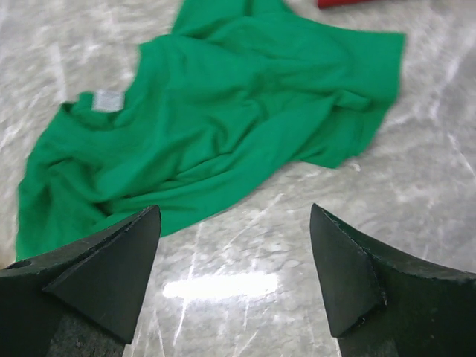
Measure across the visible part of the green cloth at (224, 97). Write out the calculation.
Physical span ≈ 48.2 cm
Endpoints: (23, 179), (385, 33)
Apparent span = √((385 - 23)² + (179 - 33)²) = 390 px
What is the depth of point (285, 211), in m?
0.321
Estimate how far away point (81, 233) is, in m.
0.378
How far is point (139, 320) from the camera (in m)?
0.365
